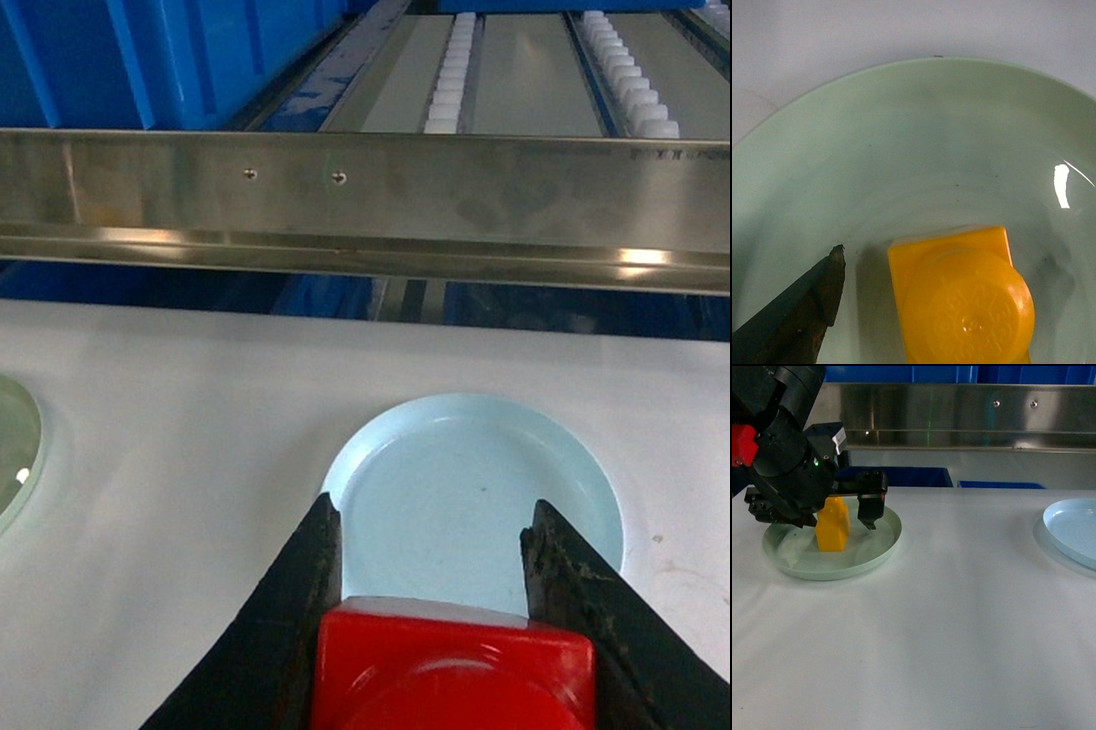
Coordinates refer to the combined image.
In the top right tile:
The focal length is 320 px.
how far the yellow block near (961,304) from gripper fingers About 26 millimeters.
